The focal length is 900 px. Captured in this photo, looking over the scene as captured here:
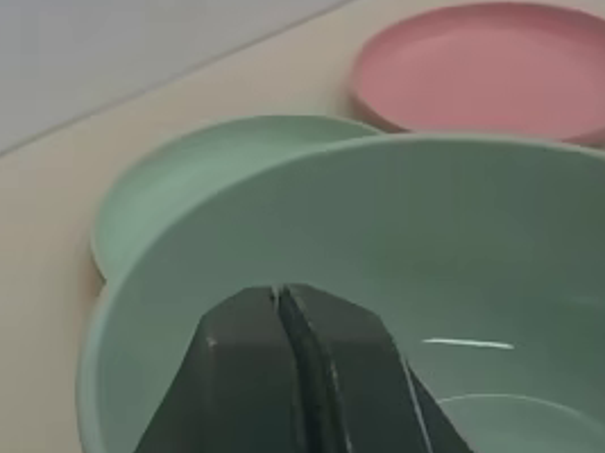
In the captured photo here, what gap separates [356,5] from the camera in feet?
2.57

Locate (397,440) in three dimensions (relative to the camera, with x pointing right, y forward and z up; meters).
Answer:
(0.007, 0.066, -0.016)

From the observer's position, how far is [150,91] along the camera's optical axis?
2.283 feet

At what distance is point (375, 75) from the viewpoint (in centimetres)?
67.3

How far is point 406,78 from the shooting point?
681mm

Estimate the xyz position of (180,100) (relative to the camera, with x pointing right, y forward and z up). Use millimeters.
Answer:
(-95, 687, 96)

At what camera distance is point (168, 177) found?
1.863 ft

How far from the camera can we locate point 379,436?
66 mm

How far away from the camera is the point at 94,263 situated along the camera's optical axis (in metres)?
0.52

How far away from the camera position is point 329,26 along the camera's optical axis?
76.0cm

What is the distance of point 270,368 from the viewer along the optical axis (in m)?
0.07

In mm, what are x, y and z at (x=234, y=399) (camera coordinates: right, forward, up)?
(-5, 68, -13)

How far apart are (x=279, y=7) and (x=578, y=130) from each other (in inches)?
10.34
